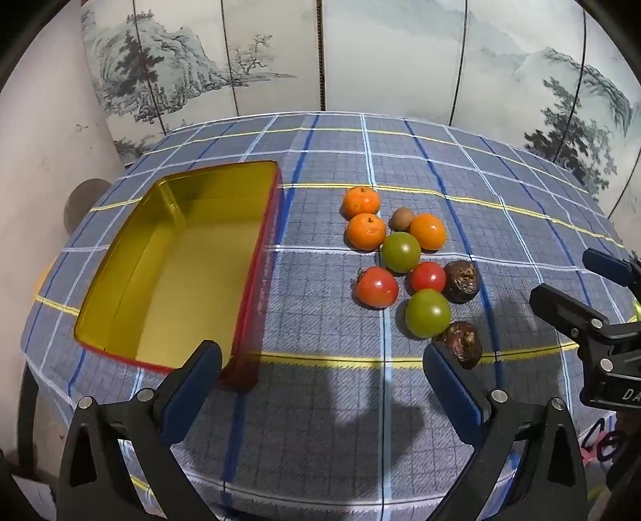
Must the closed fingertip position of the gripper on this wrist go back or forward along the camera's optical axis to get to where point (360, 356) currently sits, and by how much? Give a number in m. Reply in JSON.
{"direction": "forward", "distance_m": 0.045}

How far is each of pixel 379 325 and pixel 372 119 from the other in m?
0.489

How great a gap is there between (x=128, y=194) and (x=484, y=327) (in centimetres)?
56.8

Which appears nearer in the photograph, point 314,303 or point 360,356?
point 360,356

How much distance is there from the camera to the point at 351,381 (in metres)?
0.165

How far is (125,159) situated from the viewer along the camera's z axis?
3.814ft

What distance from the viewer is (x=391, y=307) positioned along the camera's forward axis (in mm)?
200

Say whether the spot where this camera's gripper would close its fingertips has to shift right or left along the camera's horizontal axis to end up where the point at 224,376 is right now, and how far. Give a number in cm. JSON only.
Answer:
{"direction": "left", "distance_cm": 5.5}

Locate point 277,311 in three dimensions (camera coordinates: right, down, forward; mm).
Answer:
(-37, 34, 201)

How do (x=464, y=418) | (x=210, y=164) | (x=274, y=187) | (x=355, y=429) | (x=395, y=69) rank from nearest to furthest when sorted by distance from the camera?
1. (x=464, y=418)
2. (x=355, y=429)
3. (x=274, y=187)
4. (x=210, y=164)
5. (x=395, y=69)

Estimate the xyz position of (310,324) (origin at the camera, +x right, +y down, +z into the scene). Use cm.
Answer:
(-0.8, 4.2, 19.3)

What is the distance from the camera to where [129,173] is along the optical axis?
1.334 ft

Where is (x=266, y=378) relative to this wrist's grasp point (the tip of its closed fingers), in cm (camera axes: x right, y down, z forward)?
(-4.0, 4.5, 3.7)

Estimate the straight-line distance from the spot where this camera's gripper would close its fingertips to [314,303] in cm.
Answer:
7.4

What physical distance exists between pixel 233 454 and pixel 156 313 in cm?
14.9

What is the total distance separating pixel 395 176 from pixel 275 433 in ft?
1.093

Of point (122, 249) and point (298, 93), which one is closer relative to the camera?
point (122, 249)

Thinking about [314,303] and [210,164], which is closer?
[314,303]

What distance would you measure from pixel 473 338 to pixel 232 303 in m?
0.200

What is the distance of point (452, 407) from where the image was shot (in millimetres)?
72

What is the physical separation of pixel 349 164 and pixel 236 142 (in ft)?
0.800

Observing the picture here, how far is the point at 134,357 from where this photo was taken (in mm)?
169

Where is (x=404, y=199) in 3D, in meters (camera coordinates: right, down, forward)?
(0.105, -0.090, 0.287)

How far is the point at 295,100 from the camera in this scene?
806mm

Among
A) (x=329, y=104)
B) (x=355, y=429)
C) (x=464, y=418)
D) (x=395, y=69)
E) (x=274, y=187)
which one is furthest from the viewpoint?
(x=329, y=104)

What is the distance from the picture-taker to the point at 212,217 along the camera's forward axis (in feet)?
0.906

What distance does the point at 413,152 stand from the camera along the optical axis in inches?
14.62
